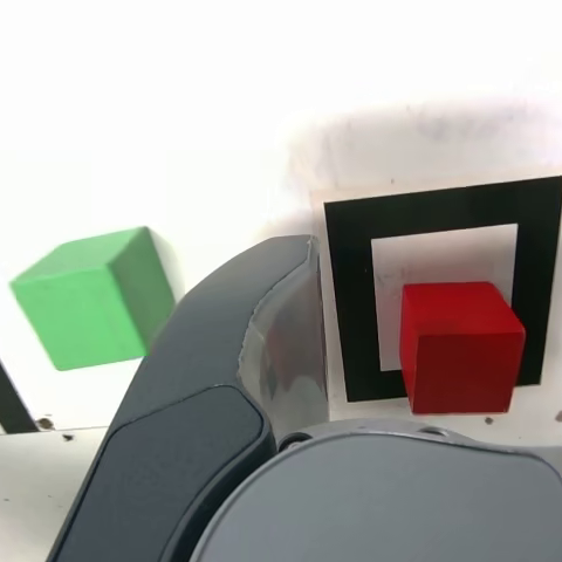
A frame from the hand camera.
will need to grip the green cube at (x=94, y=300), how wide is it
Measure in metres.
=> approx. 0.054 metres
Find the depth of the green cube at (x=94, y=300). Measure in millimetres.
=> approx. 163 millimetres
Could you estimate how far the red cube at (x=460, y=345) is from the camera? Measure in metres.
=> approx. 0.167 metres
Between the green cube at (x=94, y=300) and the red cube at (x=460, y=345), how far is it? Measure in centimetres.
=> approx. 13.4 centimetres
